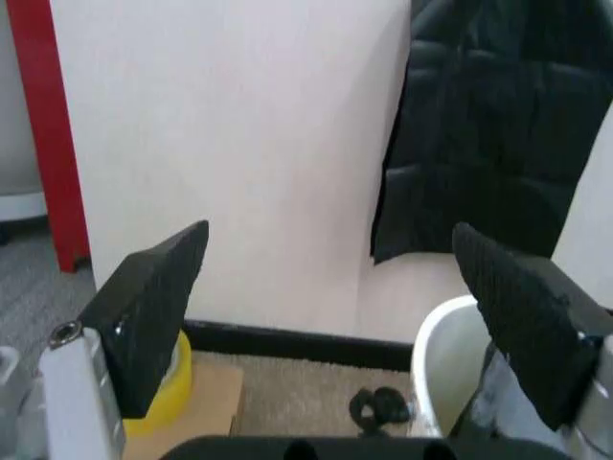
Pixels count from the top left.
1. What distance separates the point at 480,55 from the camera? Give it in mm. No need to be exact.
Approximately 398 millimeters
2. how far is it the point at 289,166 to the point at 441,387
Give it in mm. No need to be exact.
Approximately 304 millimeters
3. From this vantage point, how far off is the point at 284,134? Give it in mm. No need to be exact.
Approximately 466 millimeters
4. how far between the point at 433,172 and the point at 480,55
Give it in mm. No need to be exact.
Approximately 125 millimeters
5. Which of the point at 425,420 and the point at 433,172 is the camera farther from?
The point at 433,172
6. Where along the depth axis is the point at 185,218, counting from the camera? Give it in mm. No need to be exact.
Approximately 511 millimeters
